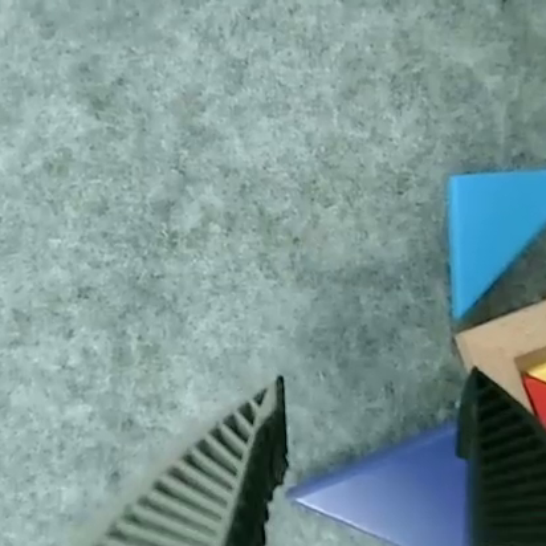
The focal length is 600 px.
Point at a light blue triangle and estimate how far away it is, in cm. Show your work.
Position in the image: (494, 219)
Edge pixels: (450, 177), (525, 246)
Size in the image = sqrt((525 - 450)^2 + (246 - 177)^2) = 102 px
Actual size: about 2.4 cm
Depth = focal length * actual size / size in the image = 600 * 2.4 / 102 = 14.1 cm
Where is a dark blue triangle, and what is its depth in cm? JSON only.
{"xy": [408, 497], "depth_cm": 14.4}
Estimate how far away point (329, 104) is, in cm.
15.8
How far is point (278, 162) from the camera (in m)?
0.159
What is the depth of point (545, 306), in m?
0.139
